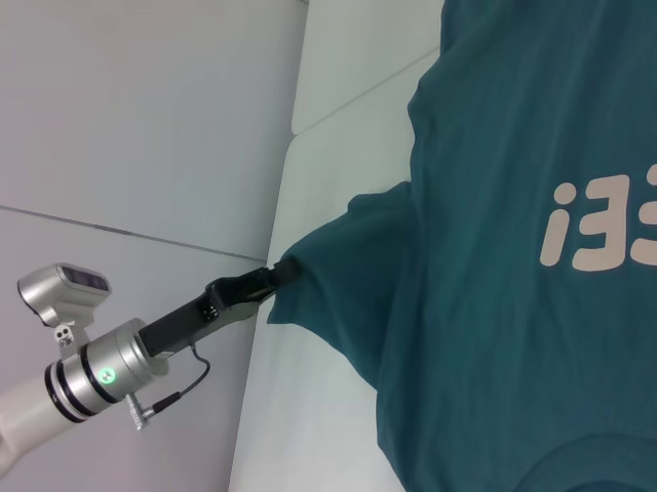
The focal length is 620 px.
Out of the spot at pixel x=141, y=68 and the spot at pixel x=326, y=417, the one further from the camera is the spot at pixel x=141, y=68.
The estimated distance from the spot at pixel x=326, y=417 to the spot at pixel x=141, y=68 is 20 inches.
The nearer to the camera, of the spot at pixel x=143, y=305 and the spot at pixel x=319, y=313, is the spot at pixel x=319, y=313.
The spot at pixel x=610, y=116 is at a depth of 14 inches.
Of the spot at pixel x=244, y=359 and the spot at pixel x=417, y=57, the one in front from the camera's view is the spot at pixel x=417, y=57.
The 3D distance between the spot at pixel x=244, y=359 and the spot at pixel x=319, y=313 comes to 14 inches.
